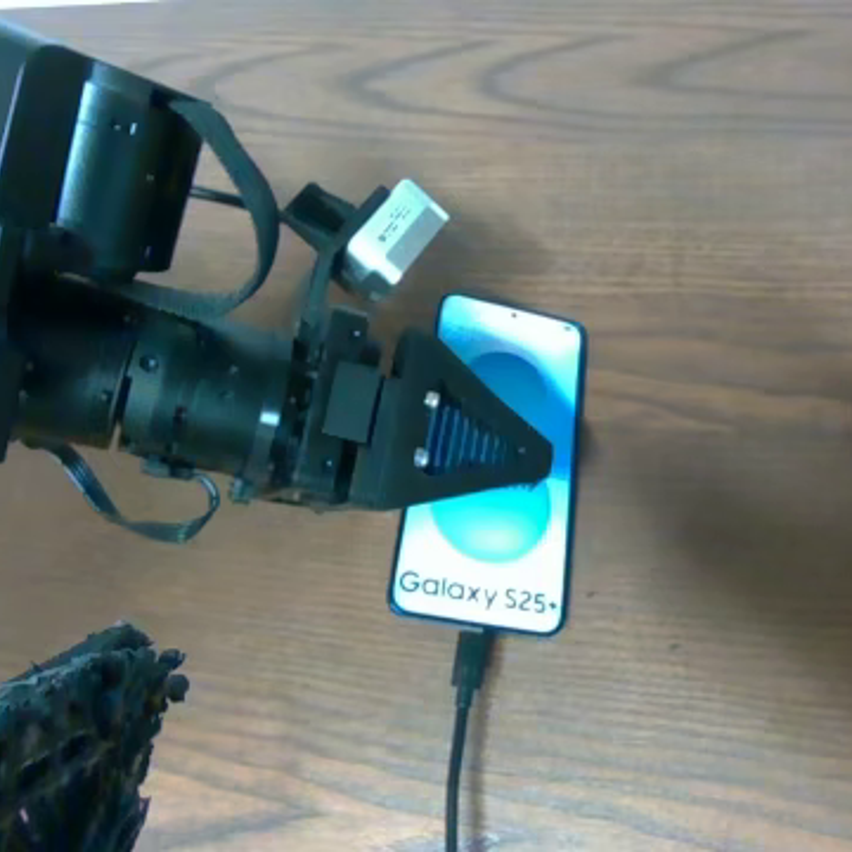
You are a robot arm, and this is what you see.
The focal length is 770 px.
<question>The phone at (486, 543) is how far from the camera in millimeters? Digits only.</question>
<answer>340</answer>
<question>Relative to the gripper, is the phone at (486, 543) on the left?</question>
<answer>Yes.</answer>
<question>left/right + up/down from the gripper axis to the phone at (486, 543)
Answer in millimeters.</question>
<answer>21 to the left / 118 down</answer>
